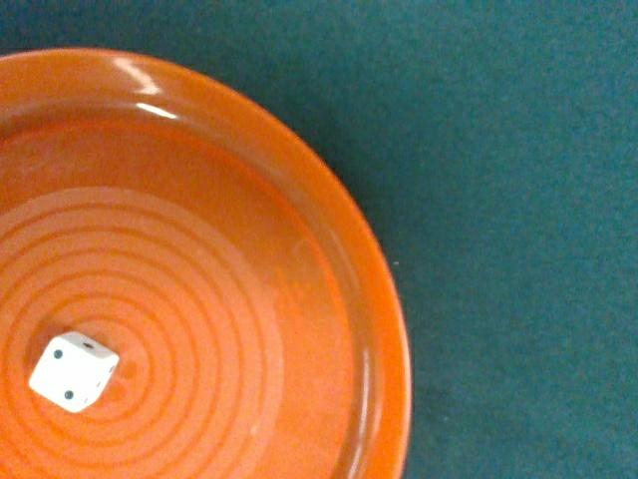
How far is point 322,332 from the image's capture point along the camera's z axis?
18.5 centimetres

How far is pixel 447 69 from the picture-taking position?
0.19 metres

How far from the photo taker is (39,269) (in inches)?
7.46

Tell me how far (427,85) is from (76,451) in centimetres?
15.6

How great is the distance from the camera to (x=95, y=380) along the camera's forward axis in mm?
174

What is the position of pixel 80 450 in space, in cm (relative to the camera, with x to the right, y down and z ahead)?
(-7.4, 6.5, 18.8)

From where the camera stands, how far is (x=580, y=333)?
0.612 feet

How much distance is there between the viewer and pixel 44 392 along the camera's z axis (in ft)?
0.57

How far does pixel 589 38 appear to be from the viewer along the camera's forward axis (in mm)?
187

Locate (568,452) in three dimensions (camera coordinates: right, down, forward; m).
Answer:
(0.076, 0.064, 0.186)

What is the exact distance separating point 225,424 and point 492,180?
11.2cm

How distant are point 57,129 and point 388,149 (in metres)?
0.10

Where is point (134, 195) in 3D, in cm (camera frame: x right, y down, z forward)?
(-5.8, -1.4, 18.9)

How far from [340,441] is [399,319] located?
0.149 ft

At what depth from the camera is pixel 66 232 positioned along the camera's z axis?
18.9 centimetres

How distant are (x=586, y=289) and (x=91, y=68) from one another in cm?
16.0

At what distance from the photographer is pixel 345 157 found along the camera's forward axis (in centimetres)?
18.9

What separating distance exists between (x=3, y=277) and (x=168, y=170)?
6.1cm
